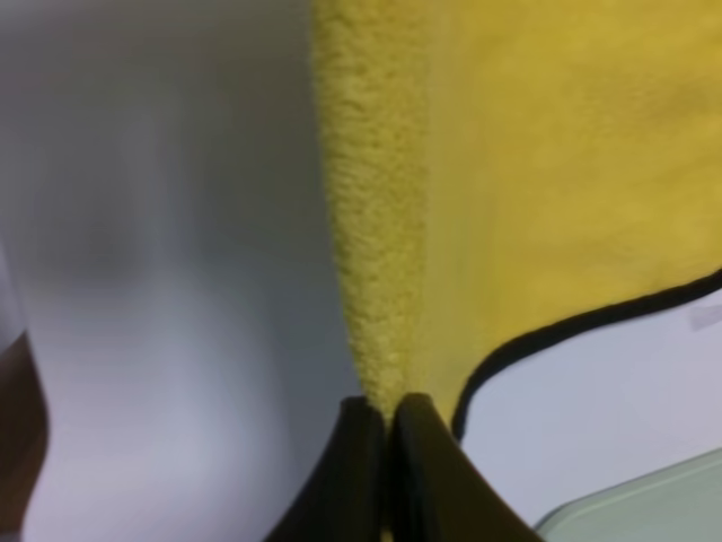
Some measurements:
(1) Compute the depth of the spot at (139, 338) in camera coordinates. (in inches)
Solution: 10.2
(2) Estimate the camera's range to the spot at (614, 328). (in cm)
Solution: 29.6
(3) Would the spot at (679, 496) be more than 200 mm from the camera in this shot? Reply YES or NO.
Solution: YES.
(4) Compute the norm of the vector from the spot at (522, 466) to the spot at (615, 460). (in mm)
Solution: 44
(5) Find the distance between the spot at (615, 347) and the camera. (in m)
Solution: 0.298
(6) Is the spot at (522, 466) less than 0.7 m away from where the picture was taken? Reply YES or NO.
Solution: YES.
